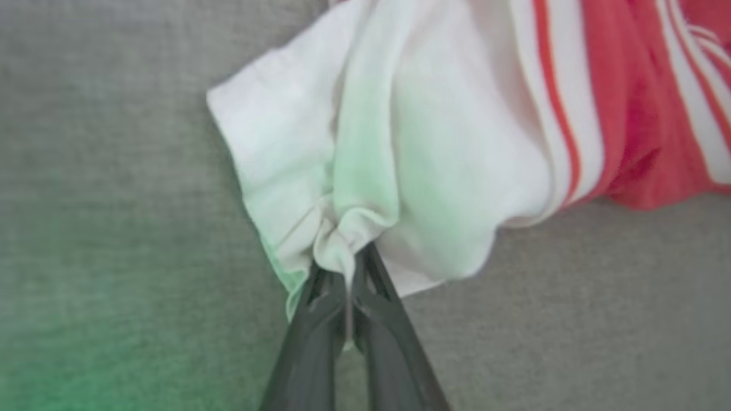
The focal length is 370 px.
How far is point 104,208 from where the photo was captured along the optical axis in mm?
81

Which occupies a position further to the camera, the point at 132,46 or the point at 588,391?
the point at 588,391

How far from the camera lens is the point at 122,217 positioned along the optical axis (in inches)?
3.24

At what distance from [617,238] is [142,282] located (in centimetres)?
15.3

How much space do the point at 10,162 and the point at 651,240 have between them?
20.1cm

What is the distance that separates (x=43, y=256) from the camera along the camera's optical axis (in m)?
0.08

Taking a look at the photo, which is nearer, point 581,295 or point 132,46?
point 132,46

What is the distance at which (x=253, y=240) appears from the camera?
92 mm

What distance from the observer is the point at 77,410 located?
76 millimetres

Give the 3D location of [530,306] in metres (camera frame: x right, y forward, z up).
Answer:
(0.052, 0.122, -0.032)

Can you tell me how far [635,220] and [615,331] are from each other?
0.137ft

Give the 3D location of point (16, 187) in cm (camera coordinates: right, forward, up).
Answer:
(-7.7, 7.6, 0.4)

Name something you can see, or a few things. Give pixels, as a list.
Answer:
- white sleeve (440, 117)

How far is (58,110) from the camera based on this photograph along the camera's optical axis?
8.0cm

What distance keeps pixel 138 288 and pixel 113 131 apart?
37mm

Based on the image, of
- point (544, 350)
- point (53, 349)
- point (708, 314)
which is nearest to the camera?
point (53, 349)

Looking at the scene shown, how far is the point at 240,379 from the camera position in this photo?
89 mm

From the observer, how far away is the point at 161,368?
0.08 m
